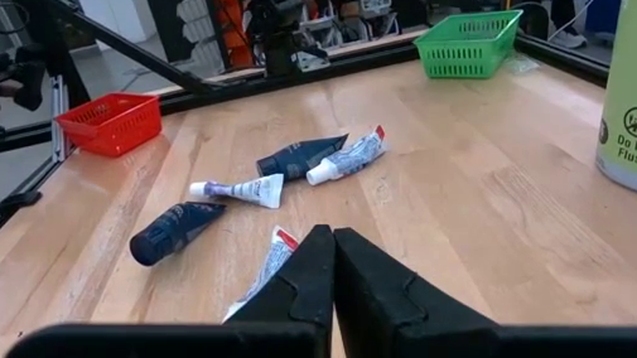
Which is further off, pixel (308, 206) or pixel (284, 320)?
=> pixel (308, 206)
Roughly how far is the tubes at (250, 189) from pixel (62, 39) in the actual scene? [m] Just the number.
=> 0.48
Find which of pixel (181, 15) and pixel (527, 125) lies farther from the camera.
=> pixel (181, 15)
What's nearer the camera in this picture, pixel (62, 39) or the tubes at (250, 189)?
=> tubes at (250, 189)
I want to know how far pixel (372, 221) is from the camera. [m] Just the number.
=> 0.35
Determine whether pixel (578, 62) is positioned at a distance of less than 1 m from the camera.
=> Yes.
